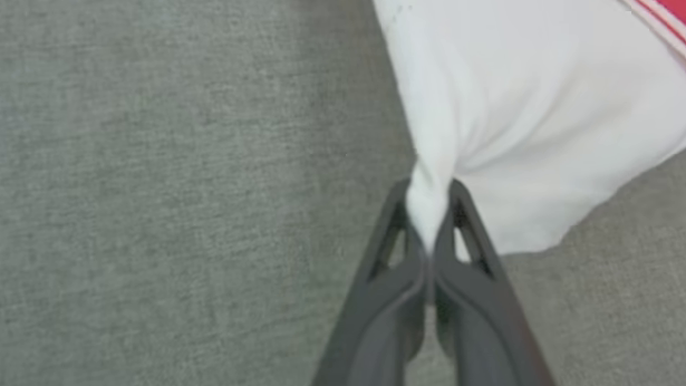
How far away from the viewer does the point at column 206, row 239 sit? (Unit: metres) 0.141 metres or so.
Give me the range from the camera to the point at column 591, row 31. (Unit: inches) 5.2 inches, roughly.
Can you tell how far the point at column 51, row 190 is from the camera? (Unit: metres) Its depth is about 0.139 metres.
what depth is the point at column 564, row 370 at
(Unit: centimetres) It's 15.1 centimetres away.
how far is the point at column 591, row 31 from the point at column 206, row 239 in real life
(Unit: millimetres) roughly 109 millimetres
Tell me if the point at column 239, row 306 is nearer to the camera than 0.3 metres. Yes
